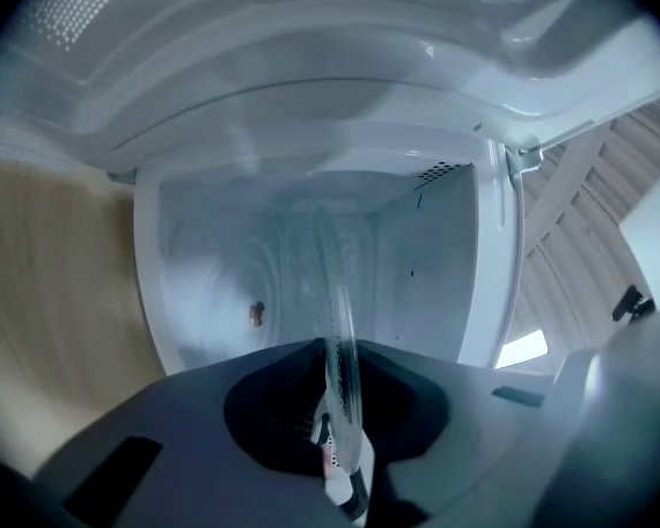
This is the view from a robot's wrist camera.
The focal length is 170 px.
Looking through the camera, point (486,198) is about 6.9 centimetres away.
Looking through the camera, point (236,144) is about 6.2 centimetres away.
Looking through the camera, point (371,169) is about 8.9 centimetres away.
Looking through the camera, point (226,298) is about 16.8 centimetres away.
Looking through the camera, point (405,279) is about 21.0 centimetres away.
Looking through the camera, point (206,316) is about 13.1 centimetres away.
